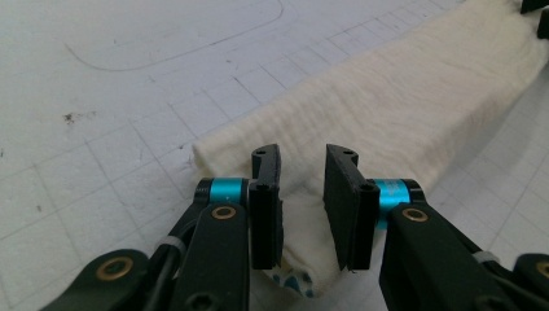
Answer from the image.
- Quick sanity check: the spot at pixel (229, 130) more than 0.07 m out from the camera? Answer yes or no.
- Yes
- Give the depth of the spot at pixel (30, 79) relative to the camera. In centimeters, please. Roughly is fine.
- I'd estimate 14 cm.
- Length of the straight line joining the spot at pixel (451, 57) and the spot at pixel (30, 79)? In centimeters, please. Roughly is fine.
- Somewhere around 23 cm.
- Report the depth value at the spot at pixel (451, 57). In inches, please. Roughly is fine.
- Roughly 7 in.
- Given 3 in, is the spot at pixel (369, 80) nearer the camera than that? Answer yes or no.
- No
